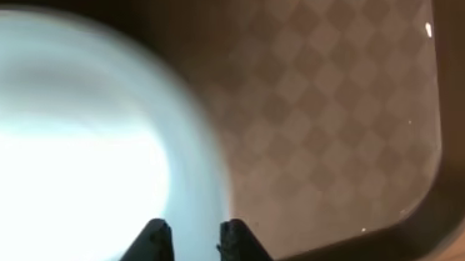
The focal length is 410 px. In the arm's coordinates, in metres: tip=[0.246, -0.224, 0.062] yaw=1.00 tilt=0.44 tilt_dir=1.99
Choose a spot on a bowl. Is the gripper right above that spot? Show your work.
Bowl: at (3, 159)
Spot straight below the gripper: (150, 174)
Error right in the picture ~ -0.051 m
Error up in the picture ~ 0.007 m
Picture right, in the arm's axes = (cos(yaw), sin(yaw)) = (cos(1.00), sin(1.00)) = (0.540, 0.841)
Picture up, in the arm's axes = (-sin(yaw), cos(yaw)) = (-0.841, 0.540)
Move = error right * picture right + error up * picture up = -0.051 * (0.540, 0.841) + 0.007 * (-0.841, 0.540) = (-0.033, -0.039) m
New position = tip + move = (0.246, -0.224) + (-0.033, -0.039) = (0.213, -0.263) m
Length of the move = sqrt((-0.033)**2 + (-0.039)**2) = 0.051 m
Lined up (within 0.02 m)? 0.051 >= 0.02, so no
